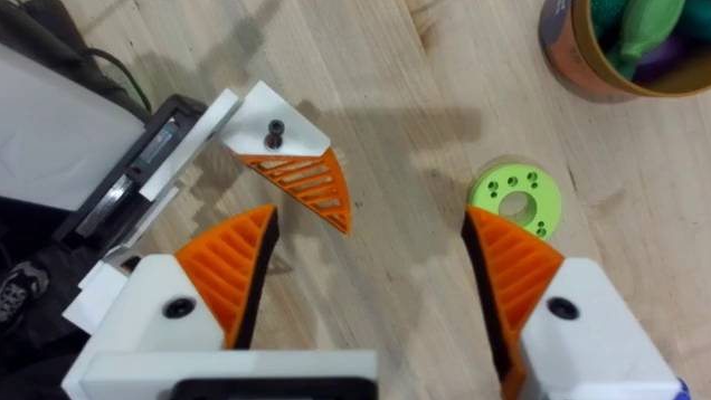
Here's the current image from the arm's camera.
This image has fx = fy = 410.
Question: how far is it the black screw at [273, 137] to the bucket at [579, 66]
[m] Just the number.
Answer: 0.254

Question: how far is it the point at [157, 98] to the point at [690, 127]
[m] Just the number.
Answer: 0.509

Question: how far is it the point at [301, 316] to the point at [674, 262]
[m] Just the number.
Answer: 0.392

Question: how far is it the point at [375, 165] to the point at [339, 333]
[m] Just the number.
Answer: 0.184

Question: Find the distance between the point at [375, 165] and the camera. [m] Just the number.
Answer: 0.399

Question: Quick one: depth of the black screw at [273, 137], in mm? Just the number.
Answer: 222

